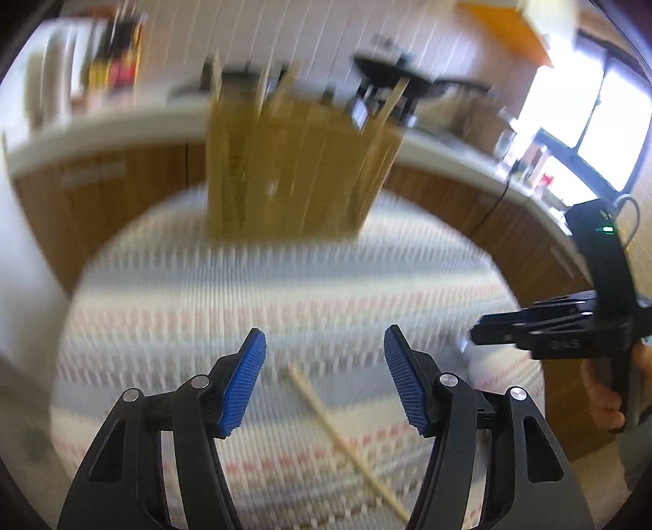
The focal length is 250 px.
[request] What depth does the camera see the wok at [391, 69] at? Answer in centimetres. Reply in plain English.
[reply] The camera sees the wok at [391, 69] at a depth of 47.0 cm.
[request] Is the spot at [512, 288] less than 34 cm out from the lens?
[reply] no
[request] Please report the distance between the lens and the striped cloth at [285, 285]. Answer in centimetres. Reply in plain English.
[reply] The striped cloth at [285, 285] lies at roughly 23.9 cm from the camera.
